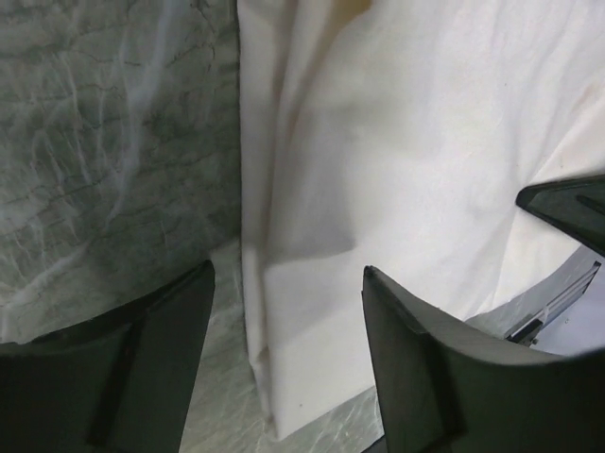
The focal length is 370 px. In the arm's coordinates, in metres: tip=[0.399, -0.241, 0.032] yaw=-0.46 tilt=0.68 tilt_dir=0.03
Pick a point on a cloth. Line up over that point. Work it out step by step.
Cloth: pixel (400, 120)
Going straight down, the gripper lands at: (279, 266)
Error right in the image ~ 0.052 m
Error up in the image ~ 0.053 m
Image right, in the arm's axes = (cos(yaw), sin(yaw)) = (cos(-0.46), sin(-0.46)) = (0.896, -0.444)
Image up, in the arm's axes = (-sin(yaw), cos(yaw)) = (0.444, 0.896)
Move = error right * image right + error up * image up = 0.052 * (0.896, -0.444) + 0.053 * (0.444, 0.896) = (0.070, 0.024) m
New position = tip + move = (0.399, -0.241) + (0.070, 0.024) = (0.469, -0.217) m
Distance to move = sqrt(0.070**2 + 0.024**2) = 0.074 m
Already lined up (within 0.02 m)? 0.074 >= 0.02, so no
